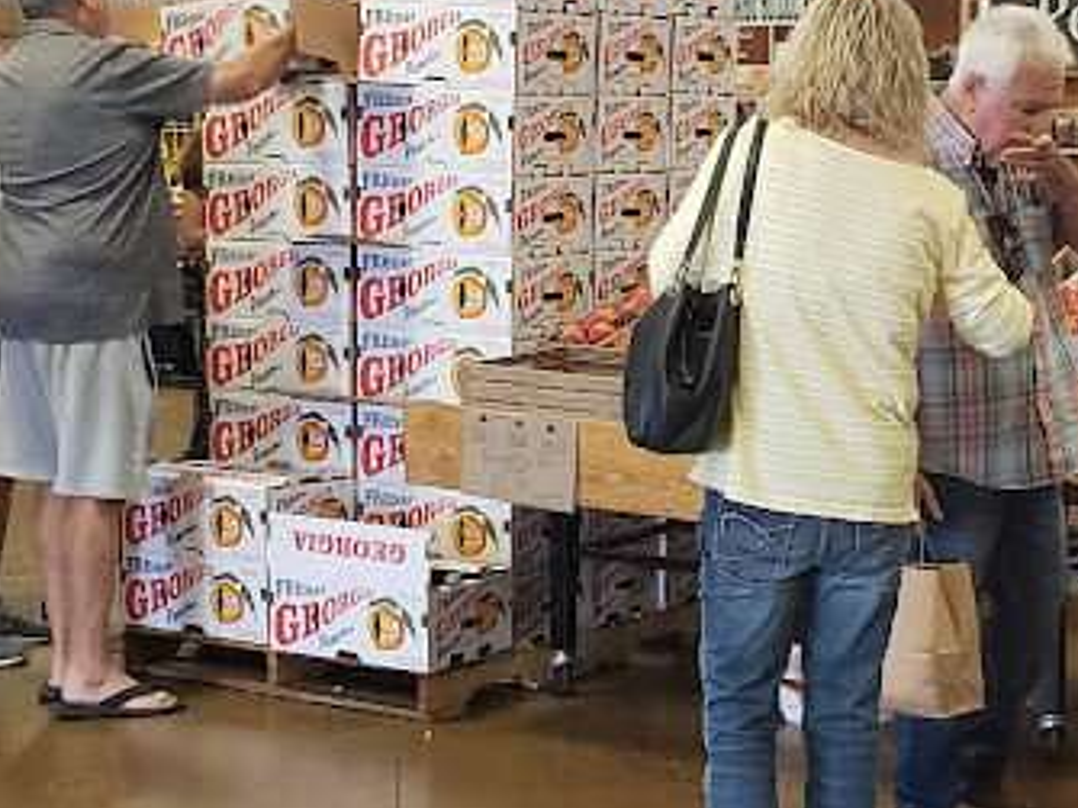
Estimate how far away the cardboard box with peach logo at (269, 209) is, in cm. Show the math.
Edges: (203, 204), (352, 204)
Physical span ≈ 37.8 cm
Span in the image = 352 − 203 = 149 px
Focal length ≈ 2420 px
Depth = focal length × physical span ÷ span in the image = 2420 × 37.8 ÷ 149 = 613.9 cm
